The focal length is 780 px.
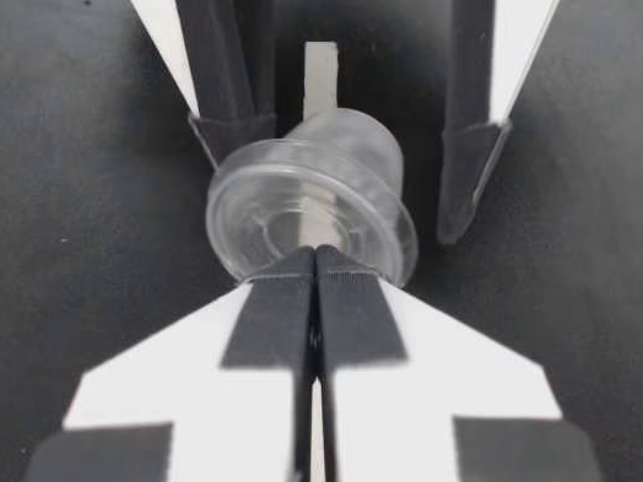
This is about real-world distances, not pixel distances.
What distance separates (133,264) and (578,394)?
0.11 metres

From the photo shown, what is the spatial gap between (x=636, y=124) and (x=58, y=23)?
159 mm

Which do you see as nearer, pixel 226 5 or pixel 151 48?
pixel 226 5

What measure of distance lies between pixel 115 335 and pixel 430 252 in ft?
0.25

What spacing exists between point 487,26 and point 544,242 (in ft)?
0.26

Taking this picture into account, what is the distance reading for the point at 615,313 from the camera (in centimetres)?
18.5

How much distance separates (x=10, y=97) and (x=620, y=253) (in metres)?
0.16

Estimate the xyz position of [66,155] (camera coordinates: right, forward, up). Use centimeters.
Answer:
(-6.5, 20.1, 2.2)

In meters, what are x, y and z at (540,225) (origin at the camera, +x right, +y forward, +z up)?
(0.054, 0.194, 0.004)

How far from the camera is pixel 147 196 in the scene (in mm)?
196

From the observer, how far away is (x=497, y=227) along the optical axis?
0.19 m

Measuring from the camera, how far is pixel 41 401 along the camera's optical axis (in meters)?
0.18

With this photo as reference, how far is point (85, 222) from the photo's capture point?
19.3 centimetres

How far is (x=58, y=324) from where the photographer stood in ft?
0.60

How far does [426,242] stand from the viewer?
0.19 m

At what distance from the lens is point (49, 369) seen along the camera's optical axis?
17.8 cm

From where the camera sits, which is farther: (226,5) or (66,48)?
(66,48)

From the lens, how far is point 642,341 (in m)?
0.18

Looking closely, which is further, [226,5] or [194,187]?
[194,187]

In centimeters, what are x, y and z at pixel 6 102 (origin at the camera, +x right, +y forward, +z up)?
(-8.3, 20.7, 3.7)

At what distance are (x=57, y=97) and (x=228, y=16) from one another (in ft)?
0.28
